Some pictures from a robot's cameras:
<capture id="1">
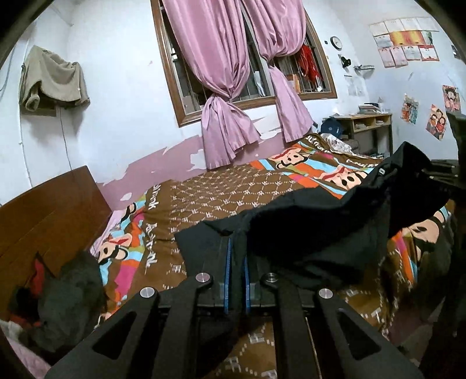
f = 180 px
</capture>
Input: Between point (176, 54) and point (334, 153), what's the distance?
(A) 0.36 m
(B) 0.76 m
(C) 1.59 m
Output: C
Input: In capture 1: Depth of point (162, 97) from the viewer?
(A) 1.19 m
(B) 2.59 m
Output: A
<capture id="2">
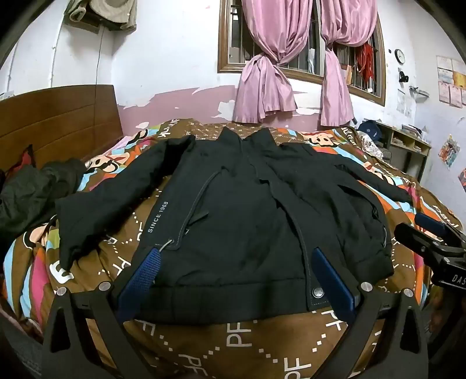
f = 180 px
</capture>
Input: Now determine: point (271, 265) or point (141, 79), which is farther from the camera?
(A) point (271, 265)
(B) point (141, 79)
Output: B
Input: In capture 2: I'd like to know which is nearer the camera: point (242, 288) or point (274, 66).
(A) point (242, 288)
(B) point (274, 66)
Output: A
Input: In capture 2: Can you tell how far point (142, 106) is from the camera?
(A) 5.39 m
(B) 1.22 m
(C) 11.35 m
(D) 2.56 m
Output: B
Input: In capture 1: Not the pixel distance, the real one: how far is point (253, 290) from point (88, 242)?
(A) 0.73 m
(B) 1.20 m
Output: B
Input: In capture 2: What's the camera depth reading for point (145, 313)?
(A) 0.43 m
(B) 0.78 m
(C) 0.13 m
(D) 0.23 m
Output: C
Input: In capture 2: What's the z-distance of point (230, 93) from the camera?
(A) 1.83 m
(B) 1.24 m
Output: B
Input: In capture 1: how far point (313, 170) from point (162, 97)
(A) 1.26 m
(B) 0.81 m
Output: A
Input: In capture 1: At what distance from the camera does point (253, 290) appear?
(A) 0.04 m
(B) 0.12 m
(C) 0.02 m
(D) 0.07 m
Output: D
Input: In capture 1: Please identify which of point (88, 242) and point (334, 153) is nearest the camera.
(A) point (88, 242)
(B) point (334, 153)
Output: A
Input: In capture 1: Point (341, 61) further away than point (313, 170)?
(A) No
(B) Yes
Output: B
